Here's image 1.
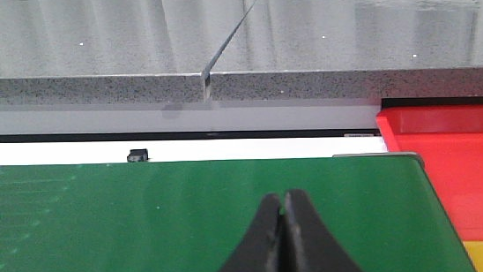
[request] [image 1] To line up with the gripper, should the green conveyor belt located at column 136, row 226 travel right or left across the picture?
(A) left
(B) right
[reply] B
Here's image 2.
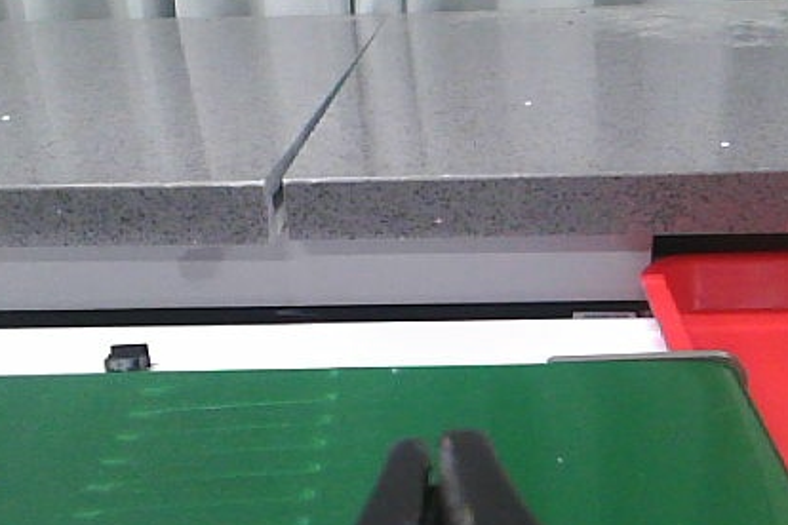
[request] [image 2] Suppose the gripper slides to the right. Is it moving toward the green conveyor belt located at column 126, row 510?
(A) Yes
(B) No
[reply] B
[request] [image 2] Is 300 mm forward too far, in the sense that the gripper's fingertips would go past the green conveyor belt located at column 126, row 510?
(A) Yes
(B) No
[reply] A
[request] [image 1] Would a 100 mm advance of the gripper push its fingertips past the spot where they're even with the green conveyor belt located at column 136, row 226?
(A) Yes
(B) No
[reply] B
